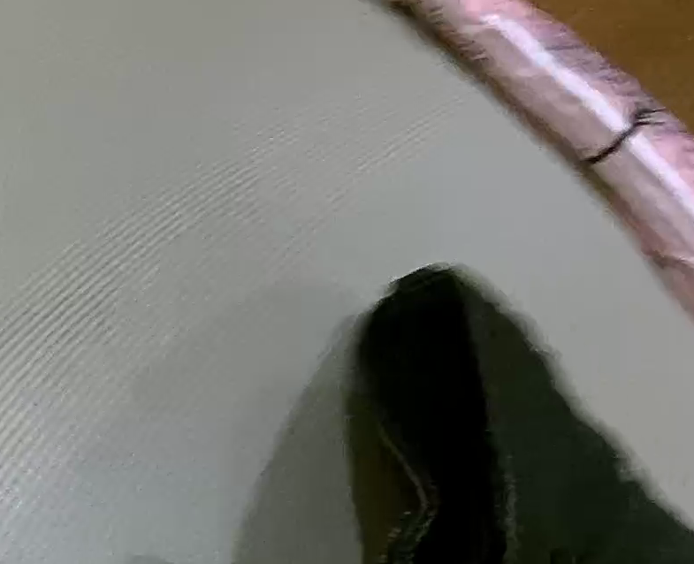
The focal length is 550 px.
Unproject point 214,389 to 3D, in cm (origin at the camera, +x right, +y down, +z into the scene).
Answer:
(-4.4, 3.2, 17.2)

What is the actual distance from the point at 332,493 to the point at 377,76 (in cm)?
29.0

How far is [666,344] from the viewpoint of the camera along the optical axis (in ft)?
1.200

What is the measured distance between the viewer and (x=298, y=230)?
23.6cm

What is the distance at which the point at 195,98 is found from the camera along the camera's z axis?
0.842 feet

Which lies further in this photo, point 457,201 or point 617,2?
point 617,2

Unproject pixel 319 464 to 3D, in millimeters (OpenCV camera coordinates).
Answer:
(-10, 59, 173)

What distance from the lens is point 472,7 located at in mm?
420

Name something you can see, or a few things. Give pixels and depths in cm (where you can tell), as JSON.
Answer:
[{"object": "pink striped bolster", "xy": [671, 176], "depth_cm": 40.6}, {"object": "pants", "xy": [467, 459]}]

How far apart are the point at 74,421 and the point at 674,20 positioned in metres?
0.652

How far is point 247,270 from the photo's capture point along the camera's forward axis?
0.209 meters

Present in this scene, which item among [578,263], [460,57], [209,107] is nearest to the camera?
[209,107]

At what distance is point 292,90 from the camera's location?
302mm

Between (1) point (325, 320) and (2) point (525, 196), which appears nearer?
(1) point (325, 320)

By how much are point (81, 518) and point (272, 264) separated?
0.120 metres

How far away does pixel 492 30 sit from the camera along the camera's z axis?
419 millimetres

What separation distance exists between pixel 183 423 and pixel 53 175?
0.371 ft

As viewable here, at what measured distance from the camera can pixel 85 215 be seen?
0.188m
